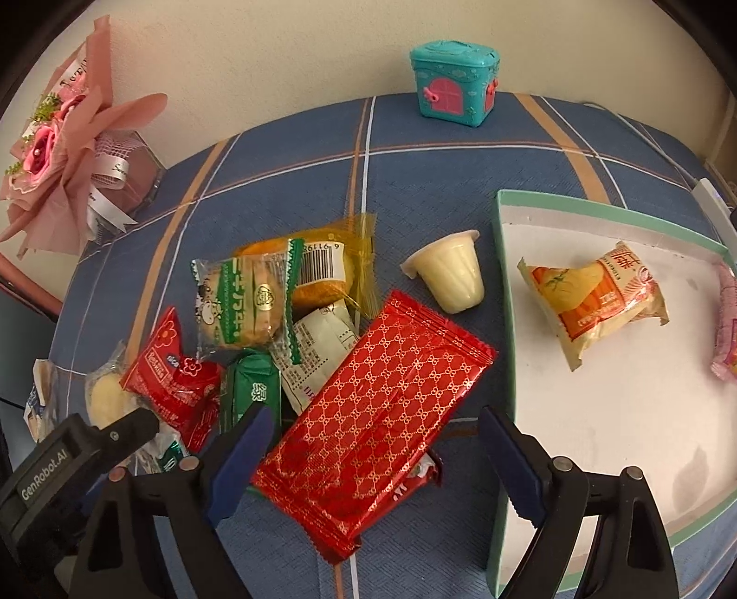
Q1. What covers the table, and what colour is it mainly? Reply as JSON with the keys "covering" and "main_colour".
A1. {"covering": "striped tablecloth", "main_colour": "blue"}

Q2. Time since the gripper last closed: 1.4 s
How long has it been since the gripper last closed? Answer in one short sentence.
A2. It has been 1.4 s since the gripper last closed.

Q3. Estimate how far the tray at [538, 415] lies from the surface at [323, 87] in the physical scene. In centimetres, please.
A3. approximately 41.8 cm

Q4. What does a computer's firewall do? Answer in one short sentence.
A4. It filters network traffic to block unwanted connections.

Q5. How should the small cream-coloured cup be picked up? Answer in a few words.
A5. Gently, without squeezing it

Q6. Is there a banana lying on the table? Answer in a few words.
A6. No, there isn't

